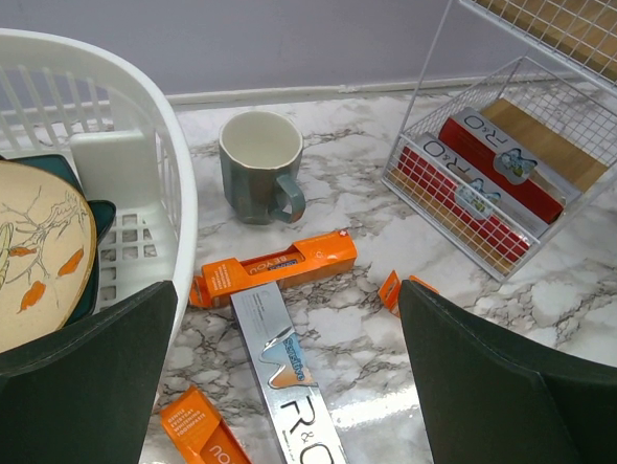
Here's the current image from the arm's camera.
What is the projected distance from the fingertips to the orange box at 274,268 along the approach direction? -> Roughly 0.164 meters.
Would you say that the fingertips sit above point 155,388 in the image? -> Yep.
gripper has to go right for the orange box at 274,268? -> Nope.
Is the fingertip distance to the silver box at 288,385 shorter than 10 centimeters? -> Nope.
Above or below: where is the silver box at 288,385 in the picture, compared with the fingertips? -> Below.
